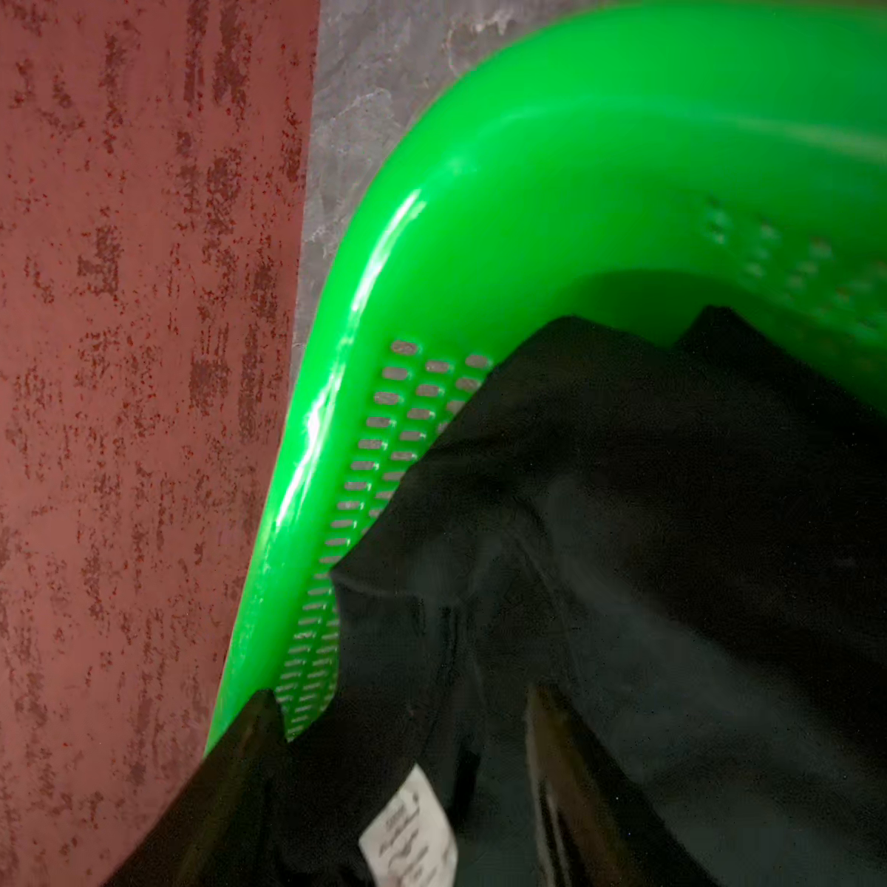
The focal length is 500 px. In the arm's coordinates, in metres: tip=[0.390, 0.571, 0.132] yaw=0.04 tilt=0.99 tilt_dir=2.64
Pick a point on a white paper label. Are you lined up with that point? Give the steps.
White paper label: at (408, 839)
Where the gripper would land if lowered straight down: (561, 648)
Offset right in the picture ≈ -0.036 m
Offset up in the picture ≈ -0.060 m
Picture right, in the arm's axes = (cos(yaw), sin(yaw)) = (cos(0.04), sin(0.04)) = (0.999, 0.040)
Picture up, in the arm's axes = (-sin(yaw), cos(yaw)) = (-0.040, 0.999)
Move = offset right · picture right + offset up · picture up = -0.036 · (0.999, 0.040) + (-0.060) · (-0.040, 0.999) = (-0.034, -0.061) m
Goal = tip + move = (0.390, 0.571) + (-0.034, -0.061) = (0.356, 0.510) m
Length of the move = √((-0.034)² + (-0.061)²) = 0.070 m
Lined up (within 0.02 m)? 0.070 ≥ 0.02, so no
